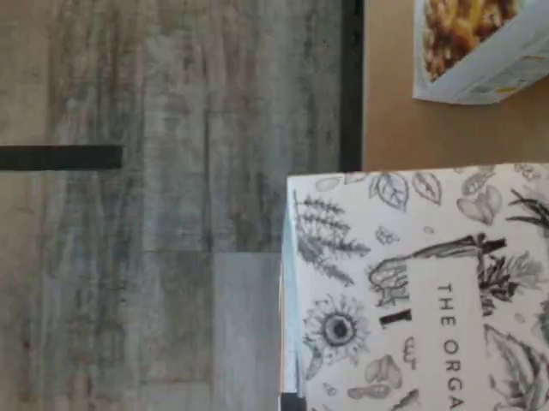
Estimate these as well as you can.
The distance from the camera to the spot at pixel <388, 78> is 34.1 cm.
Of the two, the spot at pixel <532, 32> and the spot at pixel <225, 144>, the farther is the spot at pixel <225, 144>.
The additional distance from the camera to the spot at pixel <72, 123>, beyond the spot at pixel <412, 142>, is 5.4 cm.
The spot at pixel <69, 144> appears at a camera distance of 39.1 cm.
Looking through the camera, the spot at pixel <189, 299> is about 39.1 cm away.
